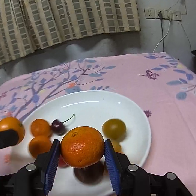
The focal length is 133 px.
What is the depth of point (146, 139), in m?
0.17
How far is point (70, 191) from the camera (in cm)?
15.9
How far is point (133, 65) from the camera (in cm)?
45.5
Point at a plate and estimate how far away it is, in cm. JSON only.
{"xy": [124, 100], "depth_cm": 26.1}
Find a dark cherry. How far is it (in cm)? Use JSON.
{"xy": [58, 126], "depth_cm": 25.0}
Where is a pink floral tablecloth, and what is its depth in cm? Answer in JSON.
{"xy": [188, 124], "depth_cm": 18.8}
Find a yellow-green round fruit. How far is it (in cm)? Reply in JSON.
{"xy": [114, 128], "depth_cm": 20.1}
